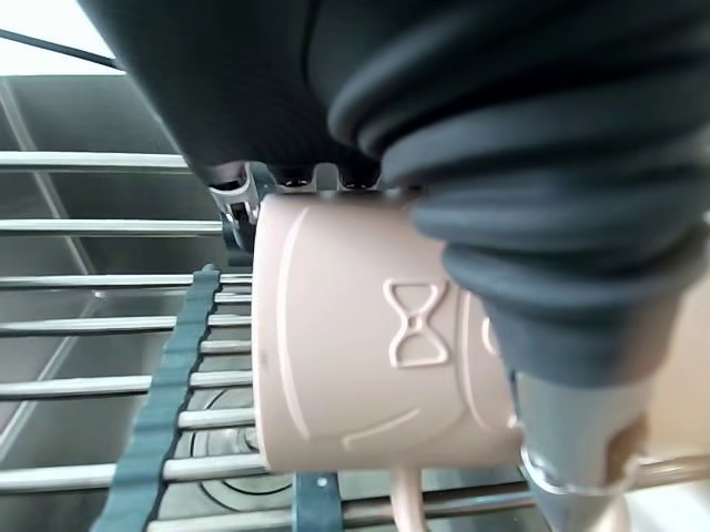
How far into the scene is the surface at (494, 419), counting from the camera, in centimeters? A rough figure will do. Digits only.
8

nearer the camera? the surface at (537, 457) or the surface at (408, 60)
surface at (408, 60)

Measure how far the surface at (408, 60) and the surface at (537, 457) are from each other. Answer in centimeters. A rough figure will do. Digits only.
8

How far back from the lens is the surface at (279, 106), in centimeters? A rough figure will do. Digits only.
7

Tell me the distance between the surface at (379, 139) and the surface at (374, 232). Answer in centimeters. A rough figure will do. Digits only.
3

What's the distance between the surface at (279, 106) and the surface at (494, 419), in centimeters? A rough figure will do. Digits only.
9

